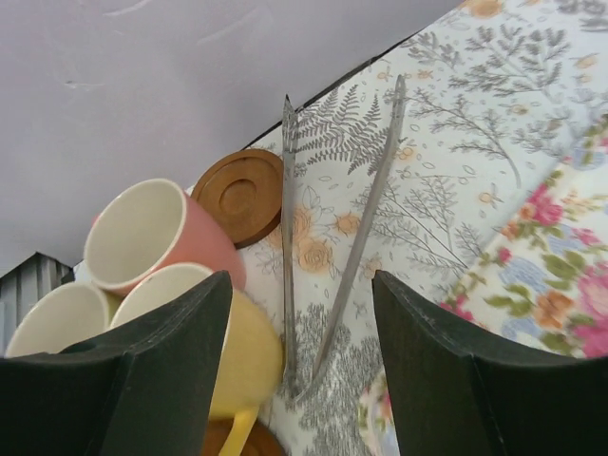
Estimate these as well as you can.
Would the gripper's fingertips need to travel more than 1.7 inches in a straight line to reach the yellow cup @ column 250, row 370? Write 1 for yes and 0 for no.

1

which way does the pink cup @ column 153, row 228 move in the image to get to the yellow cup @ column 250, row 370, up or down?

down

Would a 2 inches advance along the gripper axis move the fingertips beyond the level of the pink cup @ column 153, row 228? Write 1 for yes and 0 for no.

0

